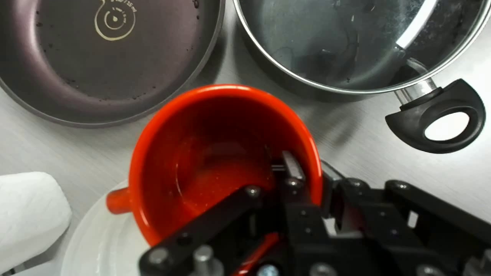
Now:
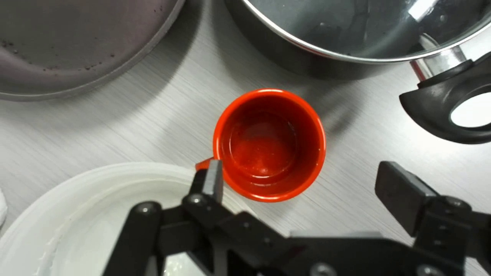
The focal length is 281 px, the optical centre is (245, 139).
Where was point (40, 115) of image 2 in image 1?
[97, 137]
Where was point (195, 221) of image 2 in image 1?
on the gripper
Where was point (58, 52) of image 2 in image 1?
[111, 86]
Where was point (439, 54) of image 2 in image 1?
[415, 84]
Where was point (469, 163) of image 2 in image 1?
[454, 166]
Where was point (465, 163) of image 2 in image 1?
[451, 166]
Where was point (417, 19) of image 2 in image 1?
[404, 47]
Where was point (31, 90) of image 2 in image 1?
[94, 118]
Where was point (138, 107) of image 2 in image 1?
hidden
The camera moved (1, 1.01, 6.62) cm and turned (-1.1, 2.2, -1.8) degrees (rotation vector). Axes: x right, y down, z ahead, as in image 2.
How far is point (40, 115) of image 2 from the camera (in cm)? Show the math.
Match in image 1: (97, 137)
Lens distortion: small
Corrected for the turn = (97, 137) rotated by (1.1, -2.2, 1.8) degrees = (83, 127)
Parallax in x = 83 - 40 = 43 px
Pixels from centre = 83 - 245 = -162 px
Depth = (focal length * move right - pixels from centre * move ahead) / parallax = (281 * 1 - (-162) * 6.62) / 43 = (281 - (-1072.44)) / 43 = 1353.44 / 43 = 31.5 cm
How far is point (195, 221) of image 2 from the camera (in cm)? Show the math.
Match in image 1: it moves with the camera, so can't triangulate
Depth by eye ~ 10.5 cm
